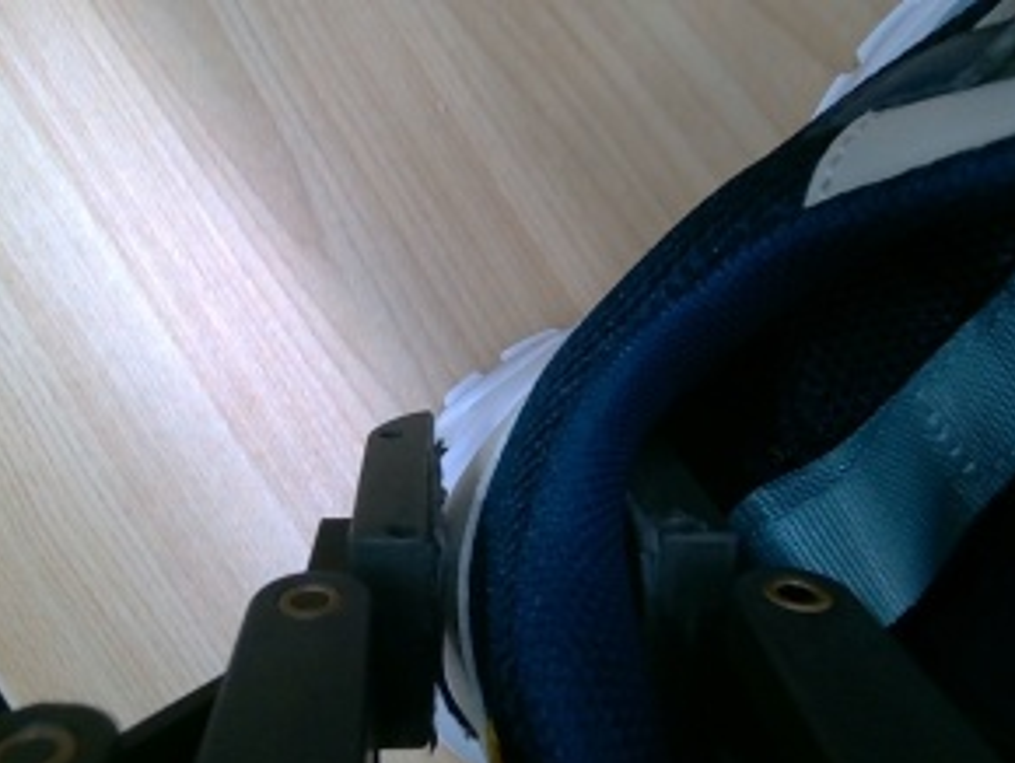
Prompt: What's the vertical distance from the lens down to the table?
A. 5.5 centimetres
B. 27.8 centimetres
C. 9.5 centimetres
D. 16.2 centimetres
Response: D

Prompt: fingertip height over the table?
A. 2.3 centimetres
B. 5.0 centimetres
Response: B

